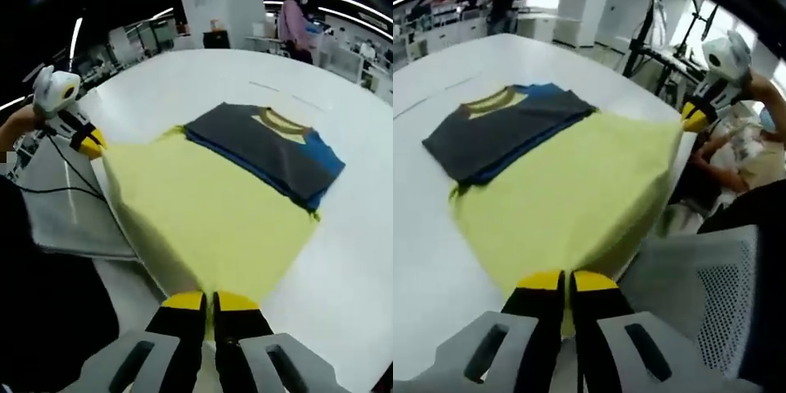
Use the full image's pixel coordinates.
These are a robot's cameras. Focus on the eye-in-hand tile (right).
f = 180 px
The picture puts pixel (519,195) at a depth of 21.6 centimetres.
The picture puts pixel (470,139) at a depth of 24.3 centimetres.
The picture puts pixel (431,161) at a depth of 21.0 centimetres.
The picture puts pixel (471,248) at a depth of 17.9 centimetres.
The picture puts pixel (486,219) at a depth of 19.8 centimetres.
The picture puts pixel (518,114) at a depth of 30.2 centimetres.
